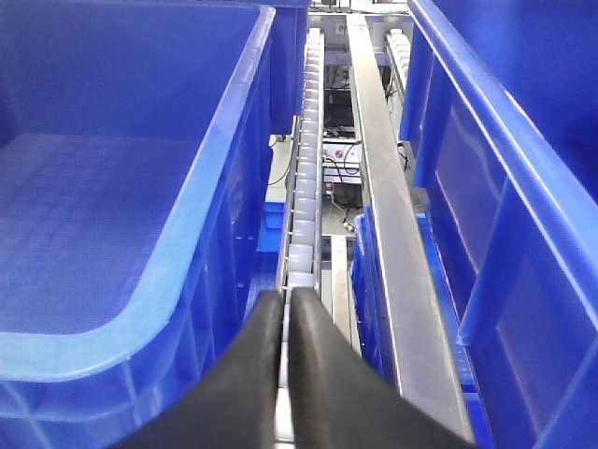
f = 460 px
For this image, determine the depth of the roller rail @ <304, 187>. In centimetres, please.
47.8 centimetres.
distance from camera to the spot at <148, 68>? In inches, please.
19.6 inches.
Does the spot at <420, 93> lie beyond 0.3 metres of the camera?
Yep.
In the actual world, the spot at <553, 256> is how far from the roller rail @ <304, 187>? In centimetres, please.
31.0 centimetres.
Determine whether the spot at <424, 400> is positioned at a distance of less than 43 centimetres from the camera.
Yep.
